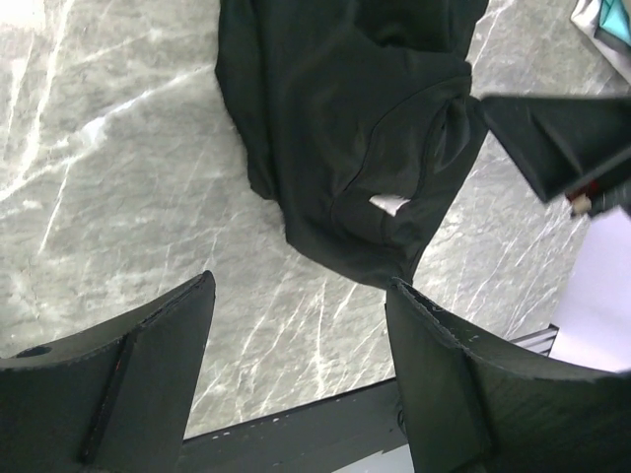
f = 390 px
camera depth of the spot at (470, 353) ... 3.0 inches
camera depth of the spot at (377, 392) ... 18.5 inches
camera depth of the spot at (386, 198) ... 12.7 inches
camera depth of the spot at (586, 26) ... 16.4 inches
